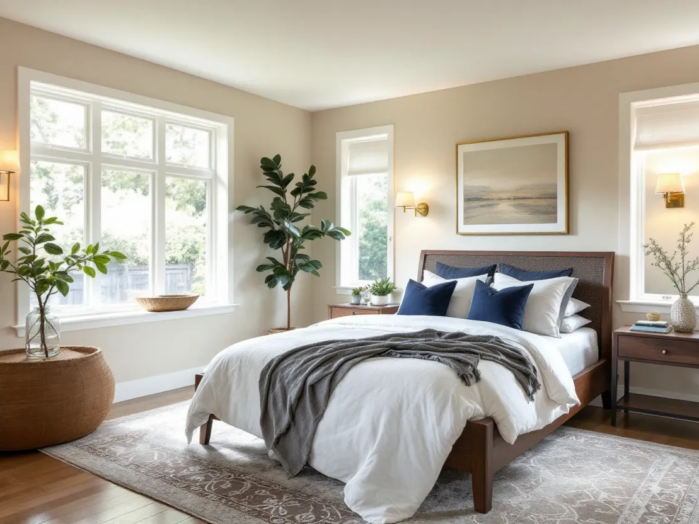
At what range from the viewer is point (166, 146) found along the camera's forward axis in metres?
5.19

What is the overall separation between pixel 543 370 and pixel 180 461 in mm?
2094

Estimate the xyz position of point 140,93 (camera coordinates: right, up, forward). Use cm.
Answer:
(-168, 135, 485)

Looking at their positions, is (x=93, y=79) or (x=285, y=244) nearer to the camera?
(x=93, y=79)

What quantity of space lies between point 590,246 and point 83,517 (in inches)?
157

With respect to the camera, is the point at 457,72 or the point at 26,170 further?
the point at 457,72

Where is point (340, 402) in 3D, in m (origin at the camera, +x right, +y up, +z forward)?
(-0.05, -0.69, 2.97)

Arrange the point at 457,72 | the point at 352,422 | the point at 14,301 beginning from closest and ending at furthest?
the point at 352,422 < the point at 14,301 < the point at 457,72

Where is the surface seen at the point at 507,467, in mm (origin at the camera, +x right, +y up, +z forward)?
(860, -1123, 3297)

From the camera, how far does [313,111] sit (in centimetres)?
656

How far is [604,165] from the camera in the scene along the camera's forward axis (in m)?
4.78

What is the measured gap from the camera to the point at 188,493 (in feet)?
9.64

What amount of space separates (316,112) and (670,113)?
3.46m

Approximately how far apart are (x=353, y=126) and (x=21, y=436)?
4.15 m

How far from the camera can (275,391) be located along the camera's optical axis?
3215 millimetres

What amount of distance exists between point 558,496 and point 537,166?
9.69 feet

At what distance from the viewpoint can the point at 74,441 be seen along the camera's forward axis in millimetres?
3716

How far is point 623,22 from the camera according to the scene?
396 cm

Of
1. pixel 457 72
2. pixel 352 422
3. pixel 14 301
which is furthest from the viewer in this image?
pixel 457 72

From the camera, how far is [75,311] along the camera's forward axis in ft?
14.8

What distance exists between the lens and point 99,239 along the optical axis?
15.2 ft

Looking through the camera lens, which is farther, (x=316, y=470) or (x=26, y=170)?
(x=26, y=170)

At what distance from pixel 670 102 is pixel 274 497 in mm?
4001
